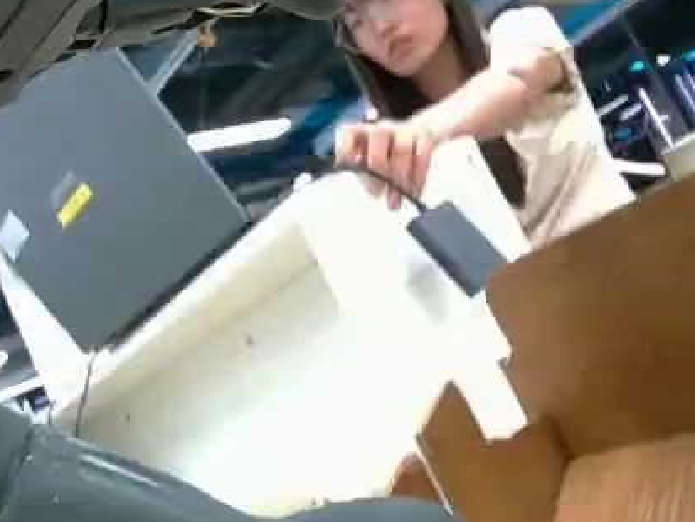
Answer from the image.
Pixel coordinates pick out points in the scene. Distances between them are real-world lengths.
The vector from the spot at (335, 482) to the spot at (265, 226) has a length of 28.9 centimetres.
Measured from the camera, the spot at (335, 482) is 69.1 centimetres away.
The segment joining the spot at (135, 443) and the spot at (433, 369) has a length of 74.3 centimetres.
The camera is separated from the spot at (135, 443) by 111.5 centimetres.
The spot at (433, 369) has a depth from the camera of 49.4 centimetres.
From where the picture was taken, the spot at (265, 226) is about 52.1 centimetres away.
